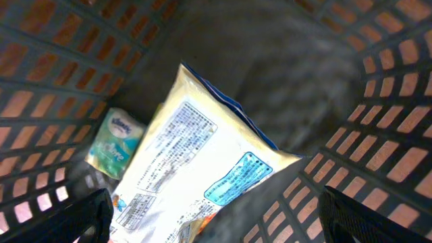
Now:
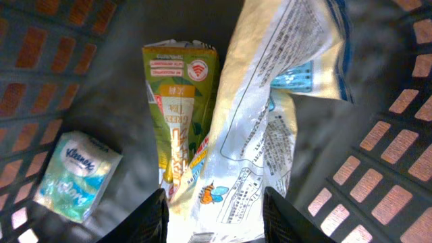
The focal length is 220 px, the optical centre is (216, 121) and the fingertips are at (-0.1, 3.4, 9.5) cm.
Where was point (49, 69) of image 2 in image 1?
[111, 63]
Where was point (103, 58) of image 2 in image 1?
[141, 64]
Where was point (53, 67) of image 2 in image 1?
[114, 63]
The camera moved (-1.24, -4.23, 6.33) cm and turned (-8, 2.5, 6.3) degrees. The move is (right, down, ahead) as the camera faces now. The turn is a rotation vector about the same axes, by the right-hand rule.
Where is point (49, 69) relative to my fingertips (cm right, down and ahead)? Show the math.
Match in image 1: (111, 63)
Lens distortion: small
Corrected for the turn = (111, 63) rotated by (8, -2.5, -6.3) degrees = (86, 40)
Disparity in x = 86 - 49 = 37 px
Pixels from centre = 86 - 216 = -130 px
Depth = (focal length * move right - pixels from centre * move ahead) / disparity = (220 * (-1.24) - (-130) * 6.33) / 37 = (-272.8 - (-822.9)) / 37 = 550.1 / 37 = 14.9 cm
Right of the camera ≈ -11.5 cm
Down from the camera ≈ -3.6 cm
From the fingertips = (right, down, depth) - fingertips = (-11.5, -3.6, 14.9) - (-0.1, 3.4, 9.5) = (-11.4, -7.0, 5.4) cm
Would the fingertips close on that exact spot? no
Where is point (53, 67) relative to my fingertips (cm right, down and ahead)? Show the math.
Match in image 1: (114, 63)
Lens distortion: small
Corrected for the turn = (114, 63) rotated by (8, -2.5, -6.3) degrees = (89, 40)
Disparity in x = 89 - 53 = 36 px
Pixels from centre = 89 - 216 = -127 px
Depth = (focal length * move right - pixels from centre * move ahead) / disparity = (220 * (-1.24) - (-127) * 6.33) / 36 = (-272.8 - (-803.91)) / 36 = 531.11 / 36 = 14.8 cm
Right of the camera ≈ -11.1 cm
Down from the camera ≈ -3.7 cm
From the fingertips = (right, down, depth) - fingertips = (-11.1, -3.7, 14.8) - (-0.1, 3.4, 9.5) = (-11.0, -7.1, 5.3) cm
Would the fingertips close on that exact spot? no
